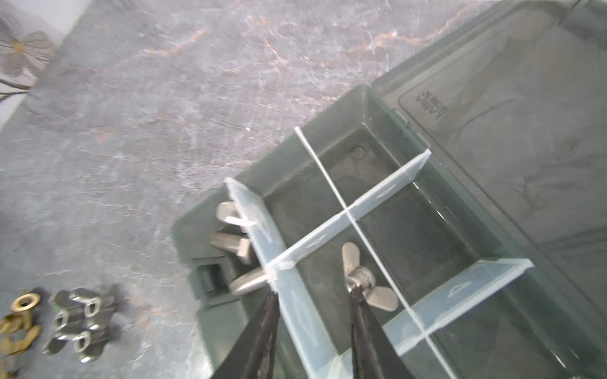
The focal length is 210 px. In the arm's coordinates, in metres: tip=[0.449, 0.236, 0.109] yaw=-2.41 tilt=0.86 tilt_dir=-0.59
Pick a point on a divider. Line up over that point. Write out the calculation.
Divider: at (260, 217)
Going straight down, the gripper lands at: (338, 290)
Offset right in the image ≈ -0.060 m
Offset up in the image ≈ 0.053 m
Image right, in the arm's axes = (cos(yaw), sin(yaw)) = (cos(-2.41), sin(-2.41)) = (-0.744, -0.668)
Image up, in the arm's axes = (-sin(yaw), cos(yaw)) = (0.668, -0.744)
Move = offset right × image right + offset up × image up = -0.060 × (-0.744, -0.668) + 0.053 × (0.668, -0.744) = (0.080, 0.001) m
Goal = tip + move = (0.449, 0.236) + (0.080, 0.001) = (0.529, 0.237) m
Distance to move = √(0.080² + 0.001²) = 0.080 m
Lined up before the move (within 0.02 m)? 0.080 ≥ 0.02, so no
